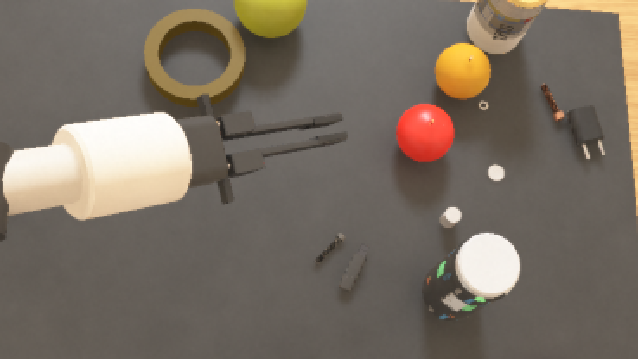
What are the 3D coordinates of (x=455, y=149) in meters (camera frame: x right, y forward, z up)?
(0.152, 0.963, 0.034)

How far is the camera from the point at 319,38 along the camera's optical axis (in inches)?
38.82

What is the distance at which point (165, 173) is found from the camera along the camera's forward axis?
0.63m

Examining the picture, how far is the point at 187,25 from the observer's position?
0.96 metres

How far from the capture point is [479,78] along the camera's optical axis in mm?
936

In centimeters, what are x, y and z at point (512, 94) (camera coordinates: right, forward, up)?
(22.3, 99.0, 9.9)

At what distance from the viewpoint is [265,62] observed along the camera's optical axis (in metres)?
0.97

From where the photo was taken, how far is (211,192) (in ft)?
3.03

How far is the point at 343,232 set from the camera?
3.030ft

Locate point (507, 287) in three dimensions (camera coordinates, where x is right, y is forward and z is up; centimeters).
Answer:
(16.7, 76.5, -9.5)

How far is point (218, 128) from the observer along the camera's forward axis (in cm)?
68.1

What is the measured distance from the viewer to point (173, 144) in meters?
0.64
